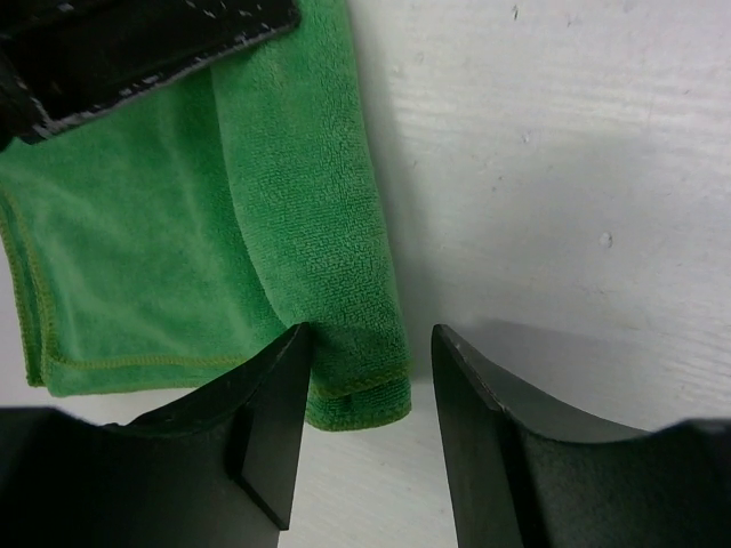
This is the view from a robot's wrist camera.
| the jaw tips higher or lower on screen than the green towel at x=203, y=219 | Lower. |
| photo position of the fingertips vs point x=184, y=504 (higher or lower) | Higher. |
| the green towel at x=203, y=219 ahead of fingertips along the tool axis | 6 cm. |
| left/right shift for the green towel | Left: 7 cm. |
